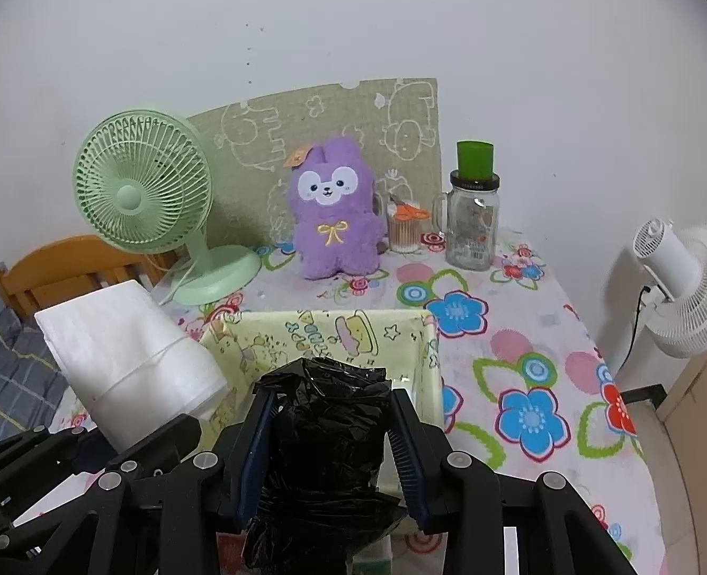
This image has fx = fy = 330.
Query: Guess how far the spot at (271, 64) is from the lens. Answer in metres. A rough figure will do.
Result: 0.44 m from the camera.
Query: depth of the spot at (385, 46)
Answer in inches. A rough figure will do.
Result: The camera is 17 in from the spot at (385, 46).
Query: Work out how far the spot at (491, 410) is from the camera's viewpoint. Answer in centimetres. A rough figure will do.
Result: Approximately 28 cm.
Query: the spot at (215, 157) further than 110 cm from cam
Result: No.
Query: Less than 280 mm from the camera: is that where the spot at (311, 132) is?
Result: No.
